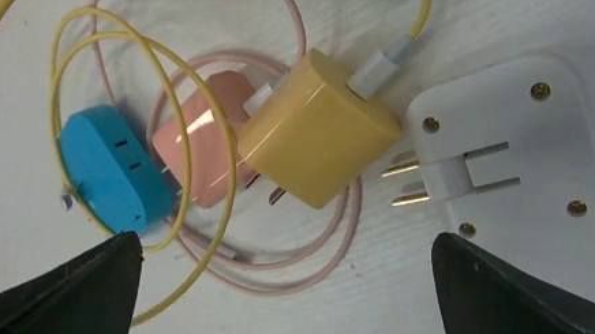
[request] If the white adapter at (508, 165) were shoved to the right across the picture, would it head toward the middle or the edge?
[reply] the edge
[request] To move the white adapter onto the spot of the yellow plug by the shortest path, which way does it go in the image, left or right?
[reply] left
